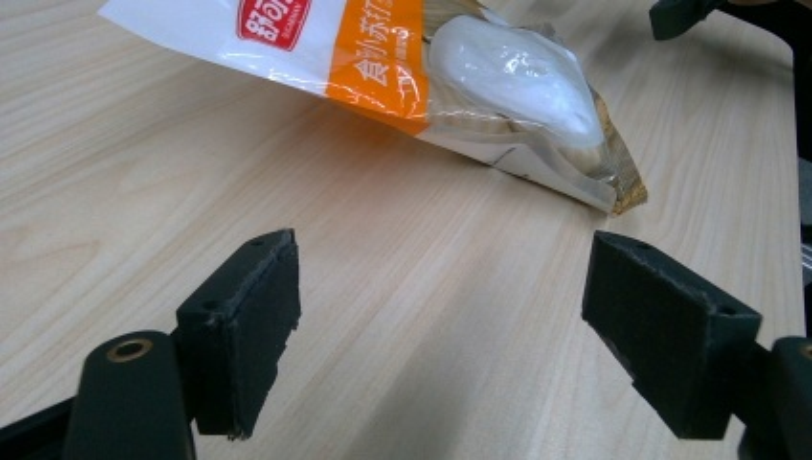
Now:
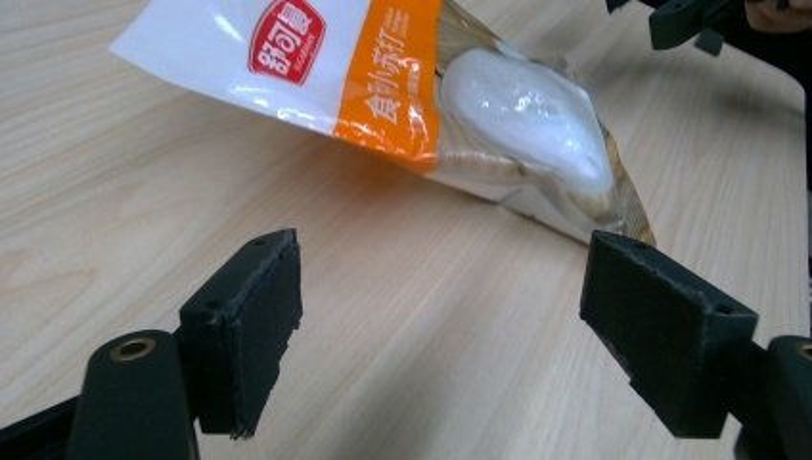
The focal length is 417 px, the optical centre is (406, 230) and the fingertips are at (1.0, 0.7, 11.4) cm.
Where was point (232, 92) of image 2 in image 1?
[223, 57]
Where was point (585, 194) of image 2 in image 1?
[575, 149]
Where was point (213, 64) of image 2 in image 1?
[202, 28]
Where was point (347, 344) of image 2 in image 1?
[349, 302]
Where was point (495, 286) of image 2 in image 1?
[491, 243]
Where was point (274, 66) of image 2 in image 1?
[263, 33]
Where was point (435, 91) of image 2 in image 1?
[424, 56]
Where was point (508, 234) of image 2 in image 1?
[503, 195]
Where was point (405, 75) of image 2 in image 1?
[392, 43]
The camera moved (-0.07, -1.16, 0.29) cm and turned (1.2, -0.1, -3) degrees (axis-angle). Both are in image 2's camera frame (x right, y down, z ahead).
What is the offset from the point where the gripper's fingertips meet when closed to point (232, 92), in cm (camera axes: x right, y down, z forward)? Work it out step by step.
In image 1: (223, 57)
Lens distortion: small
With the camera's turn undone = (223, 57) rotated by (-1.2, 0.1, 3) degrees = (234, 58)
Shift in y = 58 − 92 = -34 px
Pixels from centre = 58 − 230 = -172 px
Depth = (focal length × move down − pixels from centre × move ahead) ÷ shift = (417 × (-1.16) − (-172) × 0.29) ÷ (-34) = (-483.72 − (-49.88)) ÷ (-34) = -433.84 ÷ (-34) = 12.8 cm
Right of the camera = (x − centre x) × depth ÷ focal length = (232 − 406) × 12.8 ÷ 417 = -5.3 cm
Down from the camera = (y − centre y) × depth ÷ focal length = (92 − 230) × 12.8 ÷ 417 = -4.2 cm
Offset = (right, down, depth) − fingertips = (-5.3, -4.2, 12.8) − (1.0, 0.7, 11.4) = (-6.3, -4.9, 1.4) cm
Between the fingers? no
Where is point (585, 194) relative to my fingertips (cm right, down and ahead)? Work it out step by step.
In image 1: (575, 149)
Lens distortion: small
With the camera's turn undone = (575, 149) rotated by (-1.2, 0.1, 3) degrees = (579, 167)
Shift in y = 167 − 194 = -27 px
Pixels from centre = 167 − 230 = -63 px
Depth = (focal length × move down − pixels from centre × move ahead) ÷ shift = (417 × (-1.16) − (-63) × 0.29) ÷ (-27) = (-483.72 − (-18.27)) ÷ (-27) = -465.45 ÷ (-27) = 17.2 cm
Right of the camera = (x − centre x) × depth ÷ focal length = (585 − 406) × 17.2 ÷ 417 = 7.4 cm
Down from the camera = (y − centre y) × depth ÷ focal length = (194 − 230) × 17.2 ÷ 417 = -1.5 cm
Offset = (right, down, depth) − fingertips = (7.4, -1.5, 17.2) − (1.0, 0.7, 11.4) = (6.4, -2.2, 5.8) cm
Between the fingers? no
